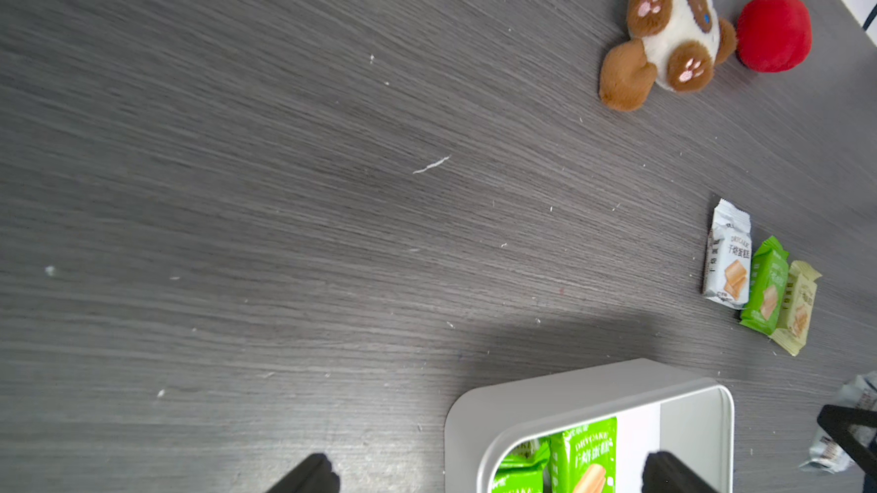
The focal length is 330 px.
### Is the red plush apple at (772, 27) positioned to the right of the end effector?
Yes.

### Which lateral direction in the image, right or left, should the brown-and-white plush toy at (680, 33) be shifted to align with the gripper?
Left.

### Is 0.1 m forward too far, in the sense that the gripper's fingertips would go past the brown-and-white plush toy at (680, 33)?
No.

